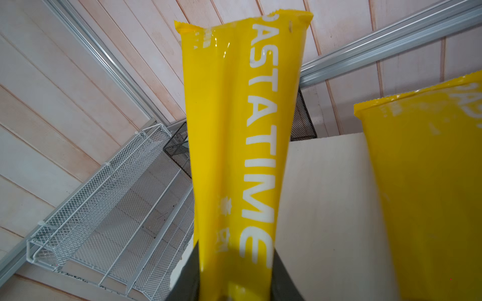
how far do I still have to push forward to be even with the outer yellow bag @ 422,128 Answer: Around 4.9 cm forward.
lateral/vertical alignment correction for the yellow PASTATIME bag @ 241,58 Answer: Roughly 0.7 cm to the right and 8.7 cm up.
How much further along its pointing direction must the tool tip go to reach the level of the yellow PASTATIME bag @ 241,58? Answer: Still 2.2 cm.
